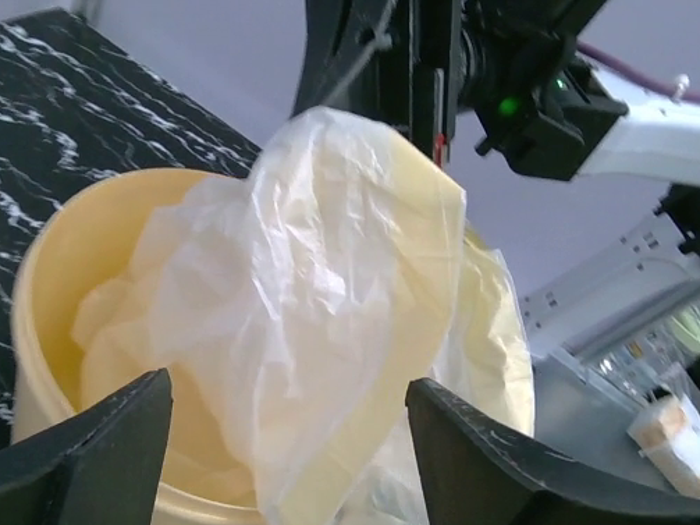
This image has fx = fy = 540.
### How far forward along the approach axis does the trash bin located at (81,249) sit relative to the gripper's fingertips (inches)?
6.2 inches

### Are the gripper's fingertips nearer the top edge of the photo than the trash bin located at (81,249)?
no

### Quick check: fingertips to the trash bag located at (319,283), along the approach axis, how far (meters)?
0.062 meters

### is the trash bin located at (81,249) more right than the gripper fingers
no

